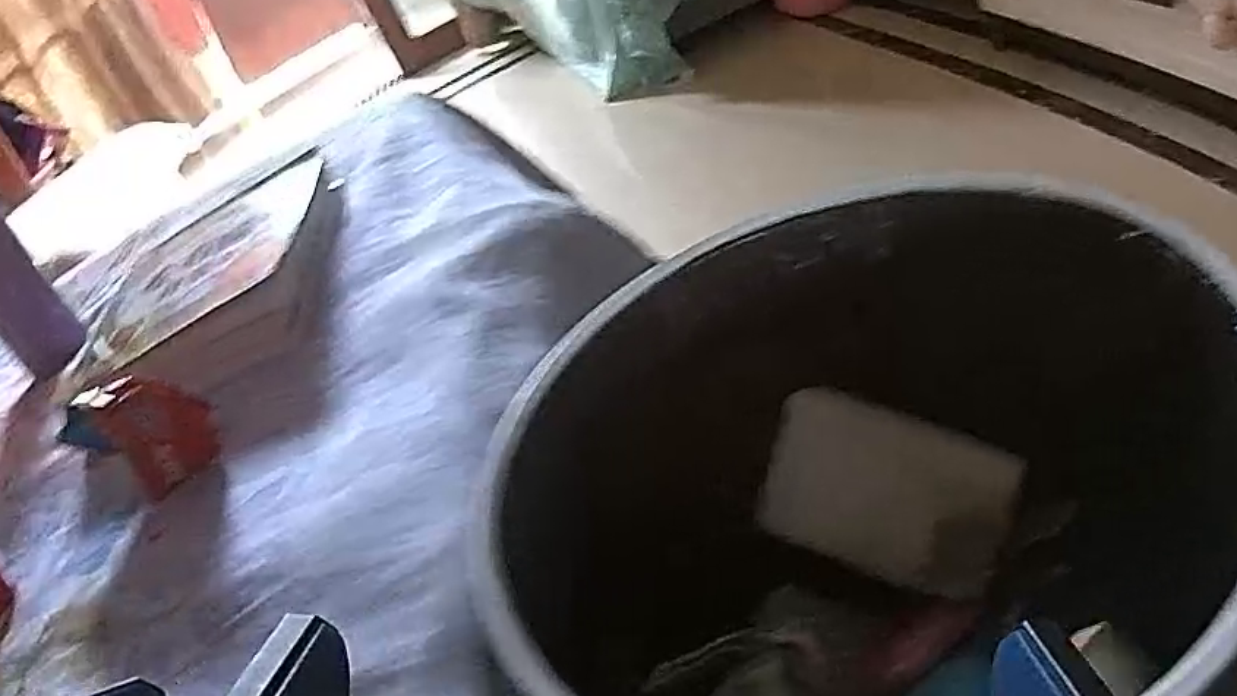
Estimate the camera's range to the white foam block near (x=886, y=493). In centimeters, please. Roughly 27.5 centimeters from the viewpoint.
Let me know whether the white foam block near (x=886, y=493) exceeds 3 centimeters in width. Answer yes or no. yes
